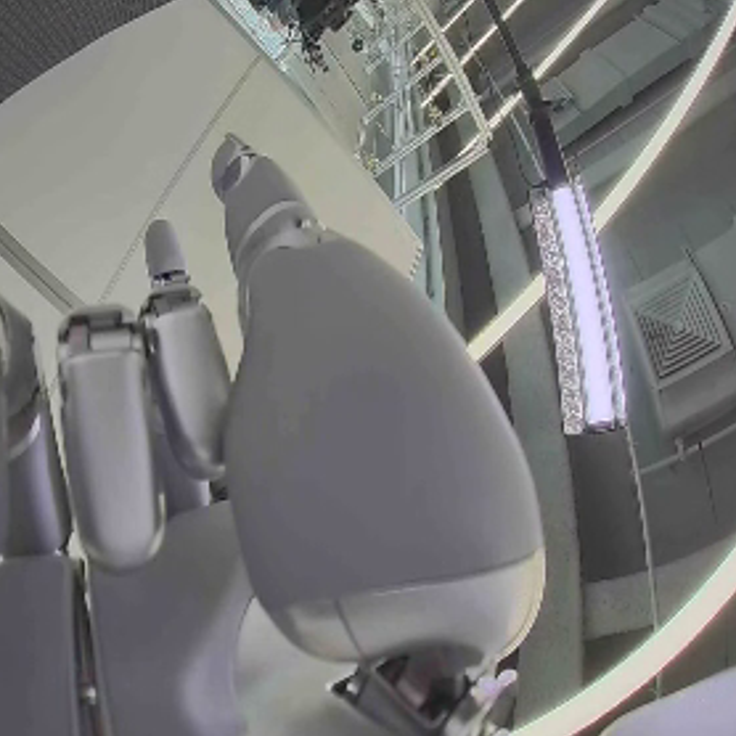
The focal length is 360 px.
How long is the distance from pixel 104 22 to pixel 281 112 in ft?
2.21

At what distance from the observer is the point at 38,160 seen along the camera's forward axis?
0.42 m

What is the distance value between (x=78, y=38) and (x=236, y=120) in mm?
604

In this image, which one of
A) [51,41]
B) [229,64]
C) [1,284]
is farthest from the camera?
[229,64]

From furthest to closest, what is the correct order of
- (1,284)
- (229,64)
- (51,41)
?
(229,64)
(1,284)
(51,41)

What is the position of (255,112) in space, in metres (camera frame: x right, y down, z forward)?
(-0.287, -0.555, 0.828)

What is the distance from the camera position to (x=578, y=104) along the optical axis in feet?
7.99

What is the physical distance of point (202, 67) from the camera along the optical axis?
68.8 centimetres

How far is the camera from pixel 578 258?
577mm

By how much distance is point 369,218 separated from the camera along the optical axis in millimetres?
1166

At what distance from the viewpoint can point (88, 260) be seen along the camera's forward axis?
539 mm

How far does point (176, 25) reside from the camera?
2.009 feet

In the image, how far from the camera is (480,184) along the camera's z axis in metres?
2.43

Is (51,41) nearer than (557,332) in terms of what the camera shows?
Yes

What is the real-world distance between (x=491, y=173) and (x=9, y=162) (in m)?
2.71

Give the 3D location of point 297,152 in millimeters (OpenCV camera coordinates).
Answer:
(-189, -500, 941)

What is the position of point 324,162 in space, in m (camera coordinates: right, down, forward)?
(-0.119, -0.500, 1.013)

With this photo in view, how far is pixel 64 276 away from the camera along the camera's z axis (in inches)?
19.72

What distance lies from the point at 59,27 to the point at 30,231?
413 mm

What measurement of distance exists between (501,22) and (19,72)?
765 millimetres

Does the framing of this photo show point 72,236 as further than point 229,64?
No

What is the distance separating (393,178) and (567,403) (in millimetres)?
1900
